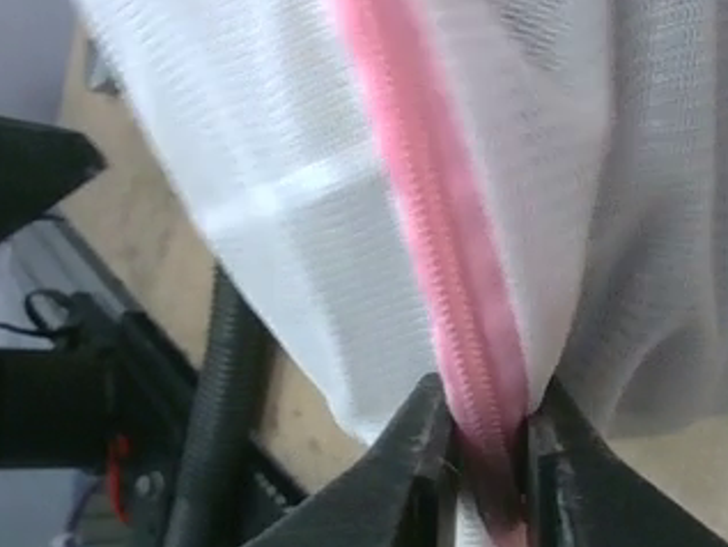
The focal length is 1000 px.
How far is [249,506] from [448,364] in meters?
0.318

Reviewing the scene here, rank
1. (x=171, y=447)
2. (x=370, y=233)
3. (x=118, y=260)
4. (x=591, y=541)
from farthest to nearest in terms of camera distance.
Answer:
(x=118, y=260) → (x=171, y=447) → (x=370, y=233) → (x=591, y=541)

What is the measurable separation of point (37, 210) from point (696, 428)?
0.192 m

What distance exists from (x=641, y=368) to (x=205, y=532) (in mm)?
303

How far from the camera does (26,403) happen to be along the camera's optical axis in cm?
50.8

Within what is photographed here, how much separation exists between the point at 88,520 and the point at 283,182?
1.559 feet

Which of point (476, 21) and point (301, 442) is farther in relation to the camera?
point (301, 442)

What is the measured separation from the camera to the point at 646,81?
133 mm

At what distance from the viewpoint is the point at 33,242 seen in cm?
75.2

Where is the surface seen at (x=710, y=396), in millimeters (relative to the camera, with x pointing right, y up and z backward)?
(63, -22, -173)

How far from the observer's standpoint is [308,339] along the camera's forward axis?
16.9 centimetres

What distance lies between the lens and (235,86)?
151 millimetres

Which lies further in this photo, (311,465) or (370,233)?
(311,465)

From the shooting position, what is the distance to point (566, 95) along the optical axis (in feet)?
0.410

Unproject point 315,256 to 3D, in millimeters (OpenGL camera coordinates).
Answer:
(-7, 3, -156)

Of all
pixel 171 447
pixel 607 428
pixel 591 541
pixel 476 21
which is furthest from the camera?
pixel 171 447

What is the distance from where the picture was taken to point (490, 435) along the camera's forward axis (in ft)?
0.409

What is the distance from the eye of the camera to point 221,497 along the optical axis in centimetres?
42.2

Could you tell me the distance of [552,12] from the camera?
4.95 inches

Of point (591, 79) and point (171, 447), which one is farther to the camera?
point (171, 447)

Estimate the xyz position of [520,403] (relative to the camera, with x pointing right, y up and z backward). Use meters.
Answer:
(0.020, -0.016, -0.123)

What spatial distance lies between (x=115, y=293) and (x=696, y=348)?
48.8cm

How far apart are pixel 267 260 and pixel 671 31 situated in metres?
0.074
